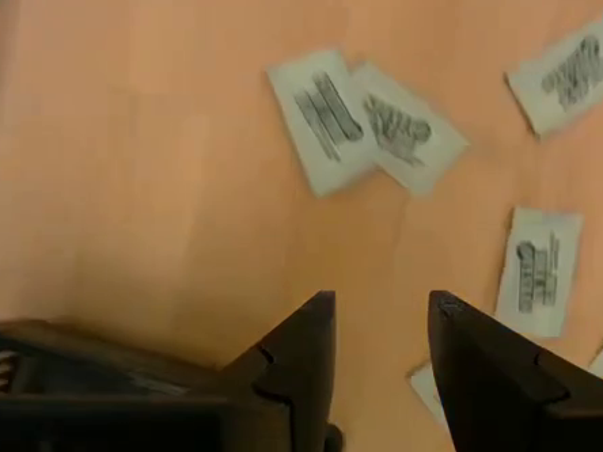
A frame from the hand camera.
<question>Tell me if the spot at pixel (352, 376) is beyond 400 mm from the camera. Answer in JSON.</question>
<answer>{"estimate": false}</answer>
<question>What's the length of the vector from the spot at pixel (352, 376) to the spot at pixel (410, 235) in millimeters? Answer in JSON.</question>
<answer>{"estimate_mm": 74}</answer>
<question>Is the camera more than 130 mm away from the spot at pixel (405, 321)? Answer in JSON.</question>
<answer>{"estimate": true}</answer>
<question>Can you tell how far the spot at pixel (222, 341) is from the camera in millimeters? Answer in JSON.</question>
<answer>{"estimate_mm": 208}</answer>
